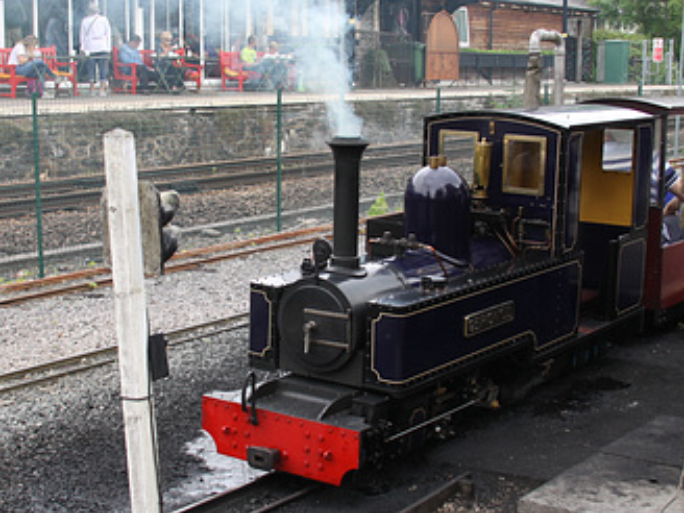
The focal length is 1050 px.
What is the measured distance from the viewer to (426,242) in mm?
7771

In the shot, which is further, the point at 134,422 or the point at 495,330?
the point at 495,330

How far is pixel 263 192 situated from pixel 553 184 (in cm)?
1017

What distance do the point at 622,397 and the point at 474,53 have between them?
26035 millimetres

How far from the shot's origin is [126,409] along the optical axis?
3769mm

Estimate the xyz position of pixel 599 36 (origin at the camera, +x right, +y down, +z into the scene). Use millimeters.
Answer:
(10850, -9301, 44736)

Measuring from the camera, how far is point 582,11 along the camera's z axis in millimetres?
41051

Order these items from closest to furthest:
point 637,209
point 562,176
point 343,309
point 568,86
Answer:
point 343,309, point 562,176, point 637,209, point 568,86

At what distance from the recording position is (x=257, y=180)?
59.4ft

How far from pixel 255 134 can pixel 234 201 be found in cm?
323

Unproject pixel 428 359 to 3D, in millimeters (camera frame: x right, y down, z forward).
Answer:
(571, 685, 7005)

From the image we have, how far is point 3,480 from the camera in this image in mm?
6903

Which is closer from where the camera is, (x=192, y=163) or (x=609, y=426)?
(x=609, y=426)

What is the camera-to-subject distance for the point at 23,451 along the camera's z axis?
24.2 feet

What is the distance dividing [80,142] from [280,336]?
10896mm

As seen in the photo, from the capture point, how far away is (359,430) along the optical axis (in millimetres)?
6505

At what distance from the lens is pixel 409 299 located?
690 cm

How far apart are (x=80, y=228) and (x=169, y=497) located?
848 centimetres

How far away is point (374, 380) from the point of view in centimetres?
683

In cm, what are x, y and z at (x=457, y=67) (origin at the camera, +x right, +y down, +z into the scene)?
(355, -582, 3244)

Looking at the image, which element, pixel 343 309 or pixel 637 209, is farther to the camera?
pixel 637 209

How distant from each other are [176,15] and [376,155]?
28.6ft

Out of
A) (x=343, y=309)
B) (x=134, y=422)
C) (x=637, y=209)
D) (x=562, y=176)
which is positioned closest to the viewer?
(x=134, y=422)
